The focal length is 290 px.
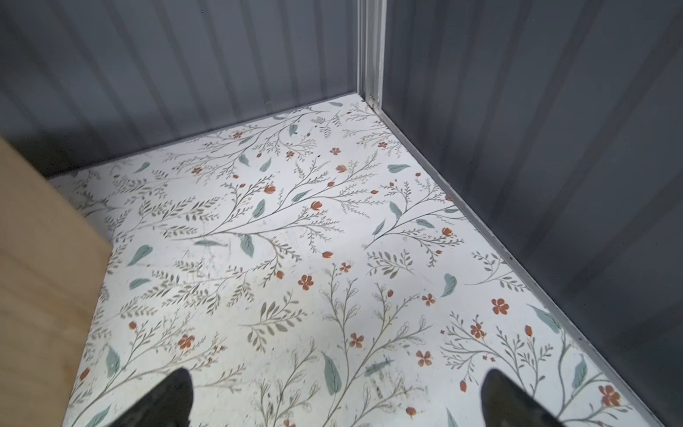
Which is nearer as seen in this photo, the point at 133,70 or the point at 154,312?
the point at 154,312

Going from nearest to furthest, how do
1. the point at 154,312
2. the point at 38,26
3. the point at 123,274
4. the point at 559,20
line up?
the point at 559,20
the point at 154,312
the point at 123,274
the point at 38,26

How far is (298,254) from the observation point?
33.9cm

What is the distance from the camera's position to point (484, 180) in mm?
381

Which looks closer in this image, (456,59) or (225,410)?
(225,410)

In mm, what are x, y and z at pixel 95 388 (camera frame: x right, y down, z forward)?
(-223, 149, 259)

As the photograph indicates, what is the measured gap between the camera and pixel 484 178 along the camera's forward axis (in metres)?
0.380

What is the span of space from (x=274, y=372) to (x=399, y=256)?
0.170m

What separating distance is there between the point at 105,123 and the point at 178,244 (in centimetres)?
26.9

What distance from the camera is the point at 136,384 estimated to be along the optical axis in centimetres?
26.0

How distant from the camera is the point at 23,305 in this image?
0.232 m

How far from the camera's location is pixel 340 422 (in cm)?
23.5

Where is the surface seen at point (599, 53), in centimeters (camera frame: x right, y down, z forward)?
(19.4, -11.3, 22.3)

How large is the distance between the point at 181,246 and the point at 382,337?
0.258m

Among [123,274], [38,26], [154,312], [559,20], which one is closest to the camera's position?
[559,20]

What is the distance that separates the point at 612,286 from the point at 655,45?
18.5 cm

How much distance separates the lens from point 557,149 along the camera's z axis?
0.276 m

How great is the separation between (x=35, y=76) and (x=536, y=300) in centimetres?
67.1

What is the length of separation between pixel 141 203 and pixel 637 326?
22.28 inches

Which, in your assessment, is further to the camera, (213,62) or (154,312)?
(213,62)

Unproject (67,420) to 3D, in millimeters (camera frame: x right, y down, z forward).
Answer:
(-235, 167, 244)

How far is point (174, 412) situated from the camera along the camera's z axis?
3.19 inches

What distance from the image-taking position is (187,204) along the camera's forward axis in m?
0.398
